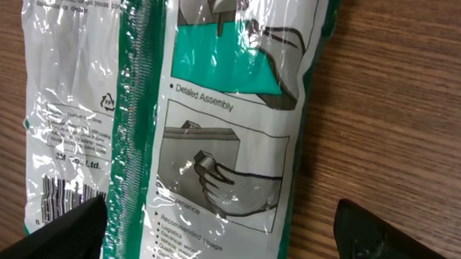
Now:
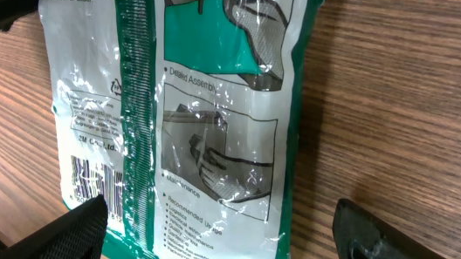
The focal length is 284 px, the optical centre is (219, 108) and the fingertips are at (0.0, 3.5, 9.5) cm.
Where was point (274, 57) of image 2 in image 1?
[293, 80]
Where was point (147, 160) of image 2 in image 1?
[139, 178]
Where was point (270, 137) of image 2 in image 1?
[282, 152]
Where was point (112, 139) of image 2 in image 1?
[96, 156]
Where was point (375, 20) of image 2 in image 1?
[380, 52]
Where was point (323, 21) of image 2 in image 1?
[333, 50]
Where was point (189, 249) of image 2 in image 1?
out of view
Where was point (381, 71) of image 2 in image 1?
[384, 96]
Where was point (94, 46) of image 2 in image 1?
[86, 59]
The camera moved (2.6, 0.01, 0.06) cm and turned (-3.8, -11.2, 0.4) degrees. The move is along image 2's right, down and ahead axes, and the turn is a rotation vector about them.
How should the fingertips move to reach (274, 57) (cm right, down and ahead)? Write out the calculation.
Same point in image 1: (293, 80)
Lens distortion: small
Corrected for the turn = (293, 80) rotated by (3.8, 11.2, -0.4) degrees = (357, 57)
Shift in x = 357 - 274 = 83 px
Pixels from centre = 357 - 219 = 138 px
Depth = (focal length · move right - pixels from centre · move ahead) / shift = (284 · 2.6 - 138 · 0.06) / 83 = (738.4 - 8.28) / 83 = 730.12 / 83 = 8.8 cm
Right of the camera = (x - centre x) · depth / focal length = (274 - 219) · 8.8 / 284 = 1.7 cm
Down from the camera = (y - centre y) · depth / focal length = (57 - 108) · 8.8 / 284 = -1.6 cm
Offset = (right, down, depth) - fingertips = (1.7, -1.6, 8.8) - (0.0, 3.5, 9.5) = (1.7, -5.1, -0.7) cm
Would closing now pinch that exact spot? no
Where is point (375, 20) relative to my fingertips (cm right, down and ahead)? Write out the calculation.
Same point in image 1: (380, 52)
Lens distortion: small
Corrected for the turn = (380, 52) rotated by (3.8, 11.2, -0.4) degrees = (467, 21)
Shift in x = 467 - 375 = 92 px
Pixels from centre = 467 - 219 = 248 px
Depth = (focal length · move right - pixels from centre · move ahead) / shift = (284 · 2.6 - 248 · 0.06) / 92 = (738.4 - 14.88) / 92 = 723.52 / 92 = 7.9 cm
Right of the camera = (x - centre x) · depth / focal length = (375 - 219) · 7.9 / 284 = 4.3 cm
Down from the camera = (y - centre y) · depth / focal length = (20 - 108) · 7.9 / 284 = -2.4 cm
Offset = (right, down, depth) - fingertips = (4.3, -2.4, 7.9) - (0.0, 3.5, 9.5) = (4.3, -5.9, -1.6) cm
Would closing now pinch that exact spot? no
